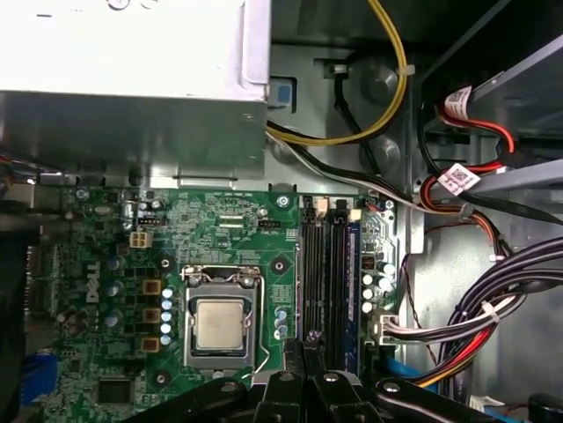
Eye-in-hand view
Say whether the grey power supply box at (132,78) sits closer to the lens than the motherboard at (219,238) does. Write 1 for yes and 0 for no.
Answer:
1
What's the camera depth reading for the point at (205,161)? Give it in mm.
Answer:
approx. 182 mm
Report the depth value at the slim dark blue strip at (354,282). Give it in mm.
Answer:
approx. 219 mm
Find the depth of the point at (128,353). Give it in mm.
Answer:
approx. 225 mm
